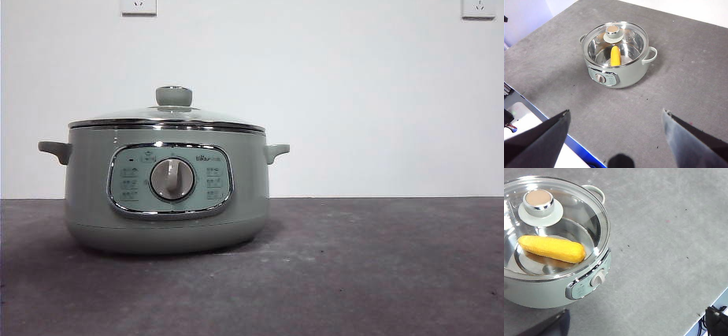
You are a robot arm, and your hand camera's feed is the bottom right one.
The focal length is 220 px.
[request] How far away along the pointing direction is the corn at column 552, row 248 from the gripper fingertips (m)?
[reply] 0.295
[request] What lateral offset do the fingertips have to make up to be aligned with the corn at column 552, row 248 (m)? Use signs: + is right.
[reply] -0.163
